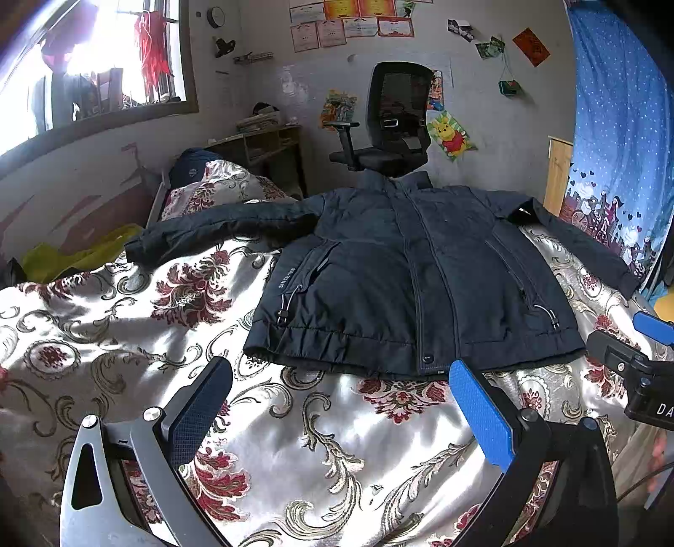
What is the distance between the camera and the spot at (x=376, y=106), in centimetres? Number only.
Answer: 96.1
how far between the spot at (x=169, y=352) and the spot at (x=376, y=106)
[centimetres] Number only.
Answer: 118.6
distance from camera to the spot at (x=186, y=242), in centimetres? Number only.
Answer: 41.7
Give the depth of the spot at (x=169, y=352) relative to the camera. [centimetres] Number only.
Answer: 29.4
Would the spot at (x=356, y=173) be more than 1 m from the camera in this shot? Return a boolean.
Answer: true
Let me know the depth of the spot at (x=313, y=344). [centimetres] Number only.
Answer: 27.8
